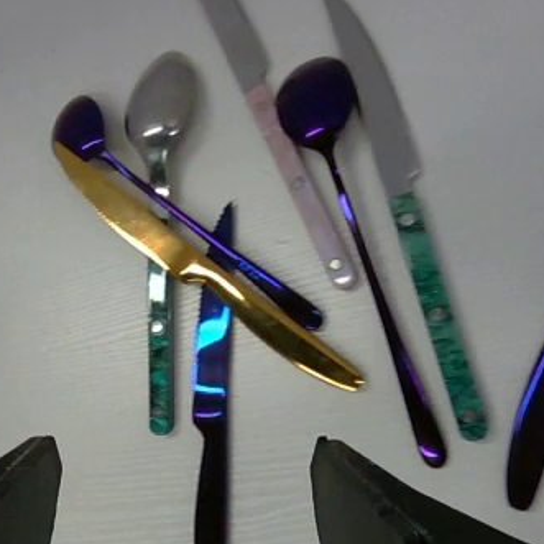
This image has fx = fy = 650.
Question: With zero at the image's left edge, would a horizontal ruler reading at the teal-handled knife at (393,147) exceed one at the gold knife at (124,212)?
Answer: Yes.

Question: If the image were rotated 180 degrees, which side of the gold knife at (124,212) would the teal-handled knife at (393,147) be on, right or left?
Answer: Left.

